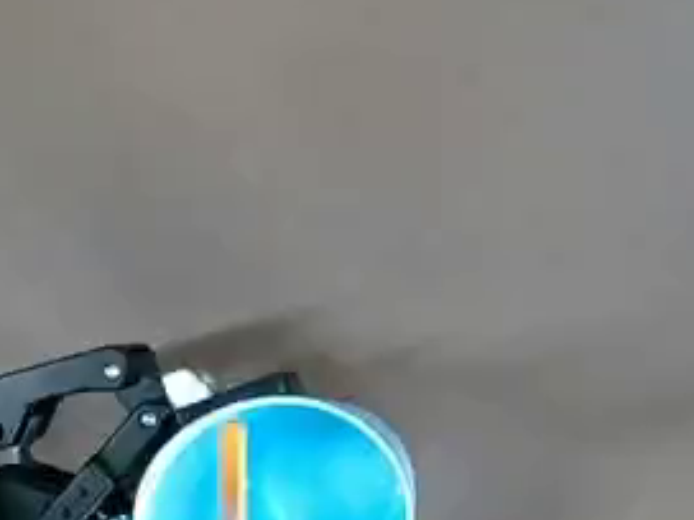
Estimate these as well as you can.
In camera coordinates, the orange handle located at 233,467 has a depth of 17.0 cm.
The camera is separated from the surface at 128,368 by 30.6 cm.
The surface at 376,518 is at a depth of 26.9 cm.
